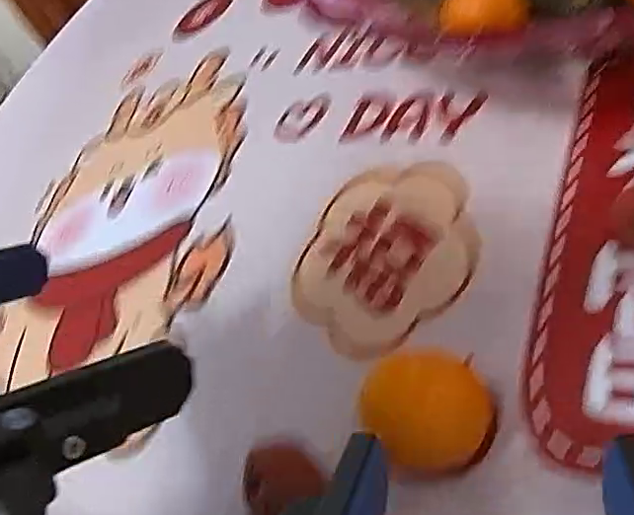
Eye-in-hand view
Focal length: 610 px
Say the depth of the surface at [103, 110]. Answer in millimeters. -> Approx. 459 mm
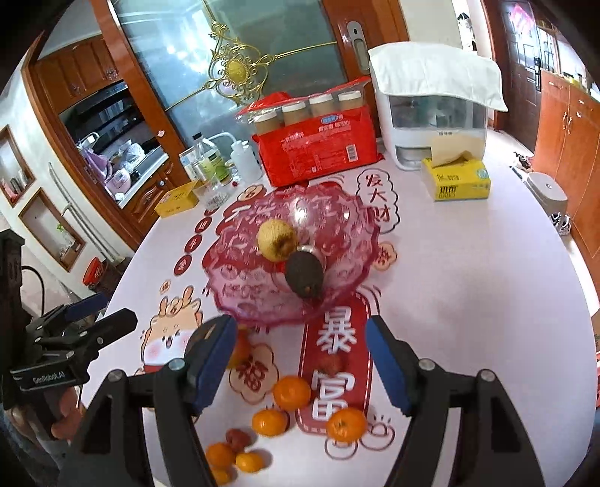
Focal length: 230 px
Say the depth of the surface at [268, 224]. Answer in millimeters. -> Approx. 362 mm
